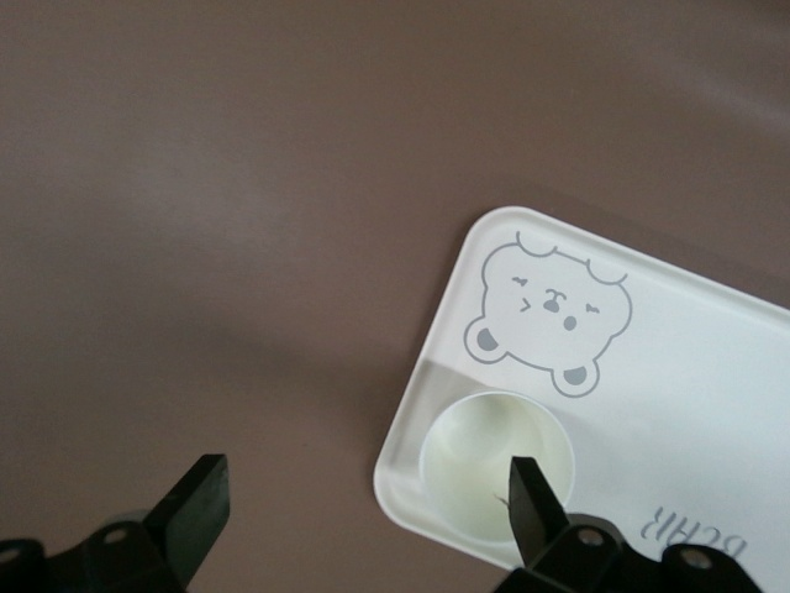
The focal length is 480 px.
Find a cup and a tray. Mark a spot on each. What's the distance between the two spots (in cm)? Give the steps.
Cup: pixel (489, 426), depth ≈ 31.5 cm
Tray: pixel (662, 371), depth ≈ 31.2 cm
Gap across the image ≈ 11.9 cm
Depth gap = 31.5 − 31.2 = 0.3 cm
Distance = √(gap across the image² + depth gap²) = √(11.9² + 0.3²) = 11.9 cm
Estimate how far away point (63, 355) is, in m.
0.327
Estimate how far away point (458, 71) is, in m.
0.322
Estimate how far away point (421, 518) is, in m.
0.311
